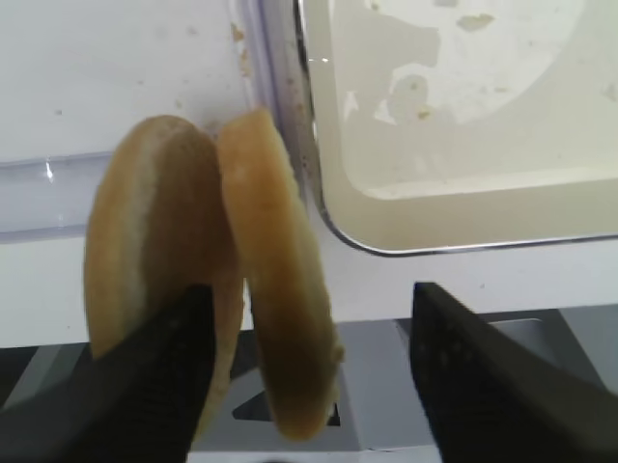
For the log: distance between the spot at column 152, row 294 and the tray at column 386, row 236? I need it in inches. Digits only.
3.9
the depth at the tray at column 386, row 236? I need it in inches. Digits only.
7.1
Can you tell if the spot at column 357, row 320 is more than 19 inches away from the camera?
no
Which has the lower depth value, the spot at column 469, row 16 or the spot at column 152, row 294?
spot at column 152, row 294
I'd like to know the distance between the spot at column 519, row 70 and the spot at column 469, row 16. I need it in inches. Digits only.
1.1
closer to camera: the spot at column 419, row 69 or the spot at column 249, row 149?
spot at column 249, row 149
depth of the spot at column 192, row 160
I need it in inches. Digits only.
5.5
